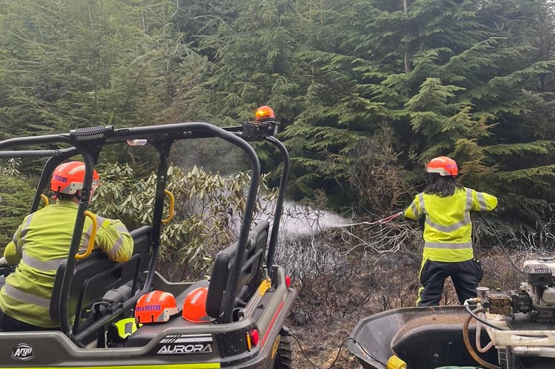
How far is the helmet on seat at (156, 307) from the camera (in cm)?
310.4
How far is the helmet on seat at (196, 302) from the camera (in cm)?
304.9
